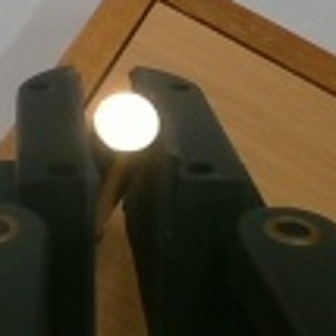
> Check whether the distance from the camera to the small brass peg at (124, 124) exceeds 2.8 in.
yes
> How far from the camera would you say pixel (146, 14) is? Round it. Reply in plain English.
Seen from the camera, pixel (146, 14) lies at a depth of 5 in.
> If I'm looking through this camera, how far away is pixel (221, 64)? Round it. Reply in plain English.
Pixel (221, 64) has a depth from the camera of 5 in.
> Is it the case that pixel (55, 51) is closer to the camera than pixel (51, 193)?
no
> Work out whether pixel (208, 274) or pixel (221, 74) is the more distant one. Reply in plain English.
Between pixel (208, 274) and pixel (221, 74), the one lying at greater depth is pixel (221, 74).
> How far is the small brass peg at (124, 124) located from pixel (221, 74)? Round it. Reply in plain English.
Measured point to point, the small brass peg at (124, 124) and pixel (221, 74) are 2 in apart.
> Tell me the distance from the viewpoint to pixel (224, 48). Round it. Reply in plain English.
Seen from the camera, pixel (224, 48) lies at a depth of 5 in.
